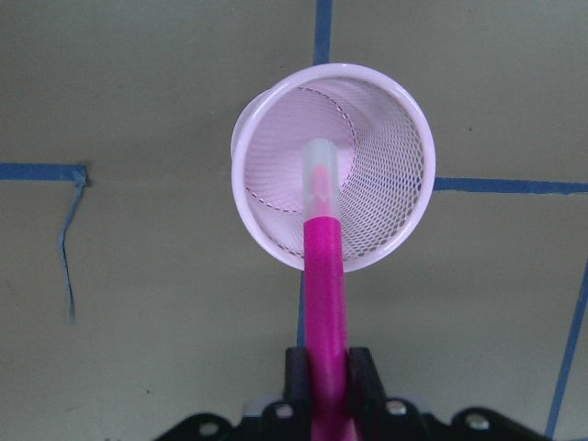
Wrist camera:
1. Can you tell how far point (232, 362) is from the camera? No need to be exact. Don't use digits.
twelve inches
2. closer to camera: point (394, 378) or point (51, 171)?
point (51, 171)
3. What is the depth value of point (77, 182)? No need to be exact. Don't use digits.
ten inches
